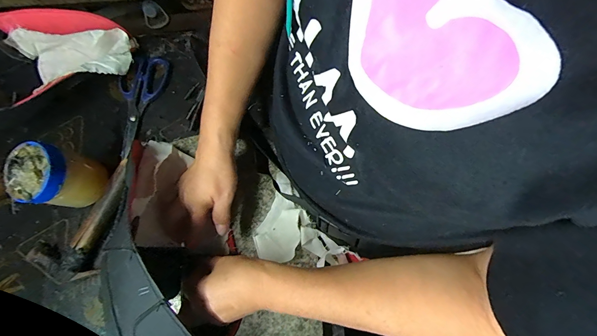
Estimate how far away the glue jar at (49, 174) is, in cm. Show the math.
Opposite edges: (3, 170), (108, 179)
Real size across the line of sight ~ 14.4 cm
Size in pixels = sqrt((108 - 3)**2 + (179 - 170)**2) = 105 px
Focal length ~ 300 px
Distance = focal length * real size / size in pixels = 300 * 14.4 / 105 = 41.1 cm
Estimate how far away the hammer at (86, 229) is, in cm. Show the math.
Opposite edges: (26, 259), (127, 160)
Real size across the line of sight ~ 20.6 cm
Size in pixels = sqrt((127 - 26)**2 + (259 - 160)**2) = 141 px
Distance = focal length * real size / size in pixels = 300 * 20.6 / 141 = 43.8 cm
